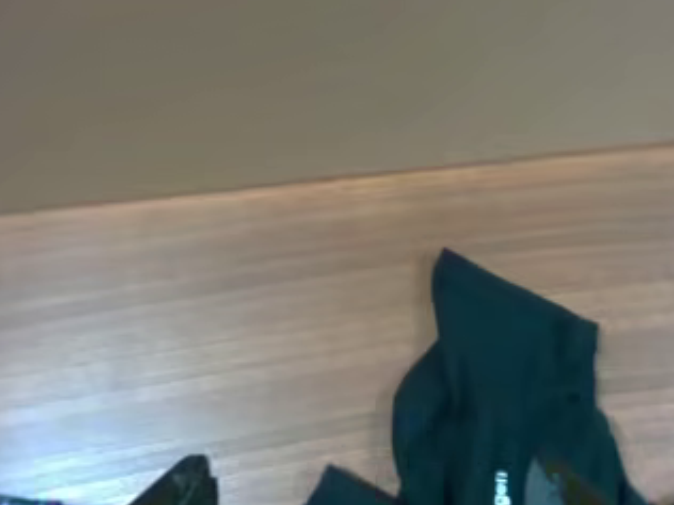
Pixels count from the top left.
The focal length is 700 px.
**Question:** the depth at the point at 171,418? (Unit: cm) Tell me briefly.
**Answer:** The point at 171,418 is at a depth of 56.3 cm.

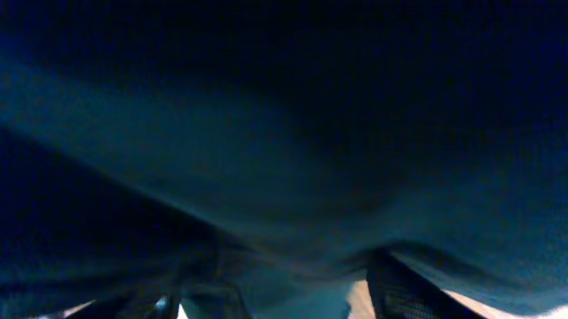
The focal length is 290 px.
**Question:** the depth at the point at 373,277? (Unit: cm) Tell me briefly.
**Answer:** The point at 373,277 is at a depth of 9.2 cm.

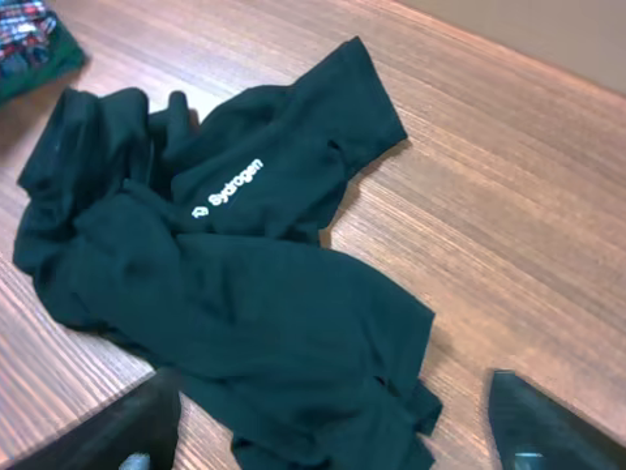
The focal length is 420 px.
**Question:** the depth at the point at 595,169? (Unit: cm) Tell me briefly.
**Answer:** The point at 595,169 is at a depth of 38.7 cm.

